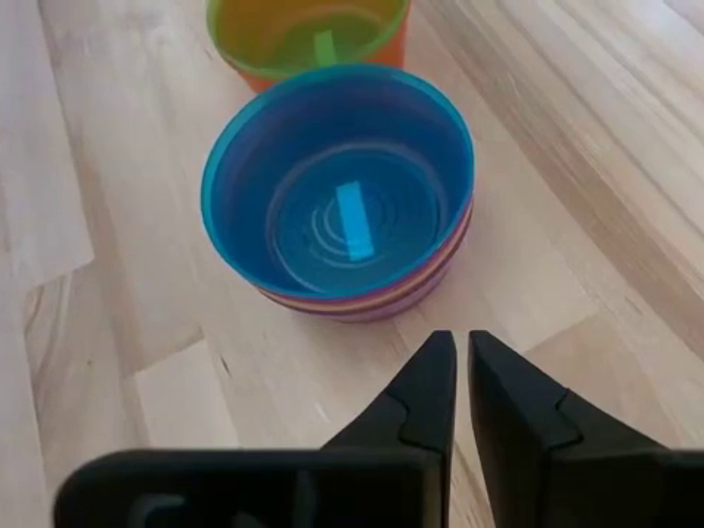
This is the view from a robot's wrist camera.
Operator: In gripper coordinates, how is the blue bowl near <339, 173> offset from the fingertips?
a) right 5 cm; up 1 cm; forward 15 cm b) left 5 cm; up 1 cm; forward 15 cm
Robot: b
